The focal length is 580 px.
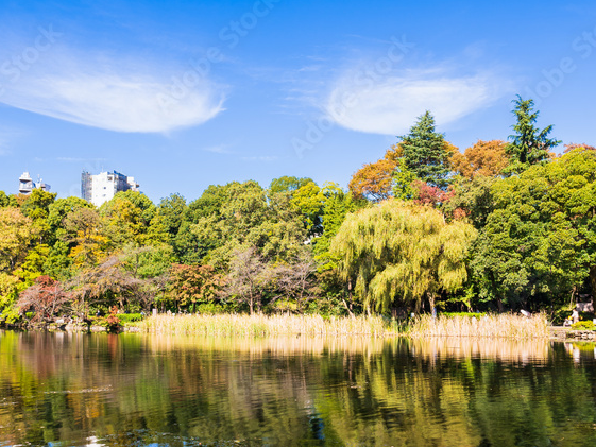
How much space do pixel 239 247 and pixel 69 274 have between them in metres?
17.2

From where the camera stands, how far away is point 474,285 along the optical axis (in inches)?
1617

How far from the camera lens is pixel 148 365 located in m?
22.7

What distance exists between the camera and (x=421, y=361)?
2334cm

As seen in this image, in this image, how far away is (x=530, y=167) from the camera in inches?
1643

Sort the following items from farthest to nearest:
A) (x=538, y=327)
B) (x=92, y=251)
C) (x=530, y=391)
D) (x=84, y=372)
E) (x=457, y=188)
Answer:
1. (x=92, y=251)
2. (x=457, y=188)
3. (x=538, y=327)
4. (x=84, y=372)
5. (x=530, y=391)

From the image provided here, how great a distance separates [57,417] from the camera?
41.4 feet

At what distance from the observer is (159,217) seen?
221ft

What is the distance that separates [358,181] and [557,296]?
28029mm

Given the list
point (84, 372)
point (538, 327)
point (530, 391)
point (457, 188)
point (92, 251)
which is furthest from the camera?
point (92, 251)

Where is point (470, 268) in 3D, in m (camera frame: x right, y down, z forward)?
(11.77, 3.11, 40.32)

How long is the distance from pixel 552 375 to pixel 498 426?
849 cm

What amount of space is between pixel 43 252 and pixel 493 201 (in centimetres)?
4280

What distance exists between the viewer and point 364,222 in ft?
128

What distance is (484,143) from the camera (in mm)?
65593

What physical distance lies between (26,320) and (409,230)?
117 feet

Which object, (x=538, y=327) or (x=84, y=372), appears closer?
(x=84, y=372)

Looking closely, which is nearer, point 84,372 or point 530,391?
point 530,391

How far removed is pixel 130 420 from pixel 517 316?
94.2 ft

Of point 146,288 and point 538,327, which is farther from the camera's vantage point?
point 146,288

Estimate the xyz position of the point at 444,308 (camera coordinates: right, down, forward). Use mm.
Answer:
(11274, 6597, 45053)

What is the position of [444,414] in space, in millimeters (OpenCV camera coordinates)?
(3283, 4297, 12953)

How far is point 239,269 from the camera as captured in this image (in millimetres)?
46014
